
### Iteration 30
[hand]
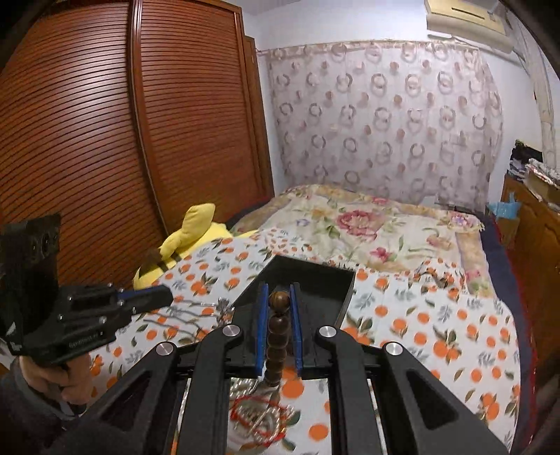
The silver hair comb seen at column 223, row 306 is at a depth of 33cm.

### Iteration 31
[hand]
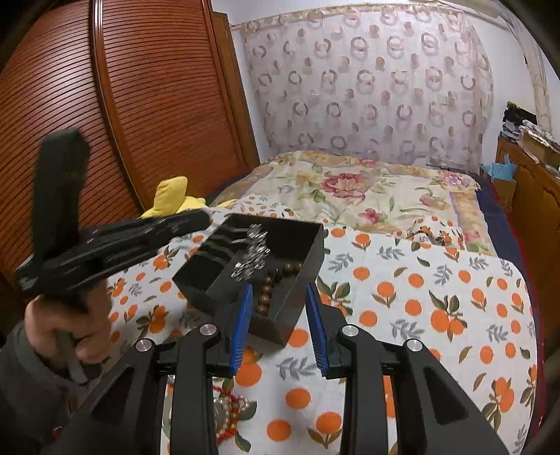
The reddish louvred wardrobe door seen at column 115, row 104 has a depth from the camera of 53cm.
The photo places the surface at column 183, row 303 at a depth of 25cm.

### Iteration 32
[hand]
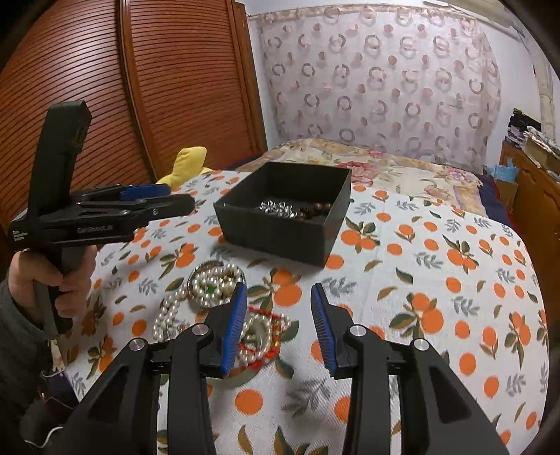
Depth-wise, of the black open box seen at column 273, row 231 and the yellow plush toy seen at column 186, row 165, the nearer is the black open box.
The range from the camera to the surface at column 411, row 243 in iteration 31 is 26cm.

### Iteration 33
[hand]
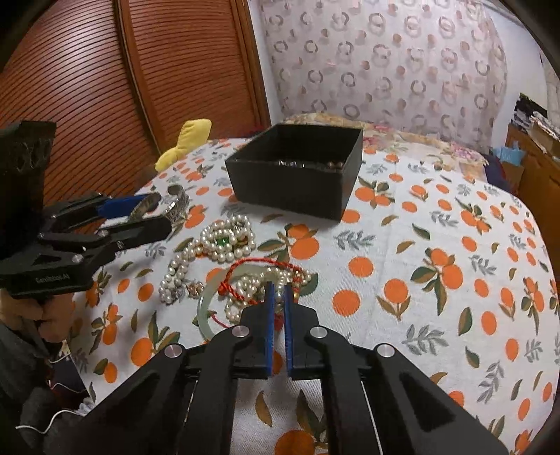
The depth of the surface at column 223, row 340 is 7cm.
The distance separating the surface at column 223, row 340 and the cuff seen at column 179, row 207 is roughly 11cm.
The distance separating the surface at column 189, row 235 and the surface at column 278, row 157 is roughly 17cm.
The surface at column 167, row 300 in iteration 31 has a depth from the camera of 26cm.
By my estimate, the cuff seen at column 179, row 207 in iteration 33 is 14cm from the camera.
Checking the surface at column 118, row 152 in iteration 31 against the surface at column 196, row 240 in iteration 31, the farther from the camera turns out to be the surface at column 118, row 152 in iteration 31.
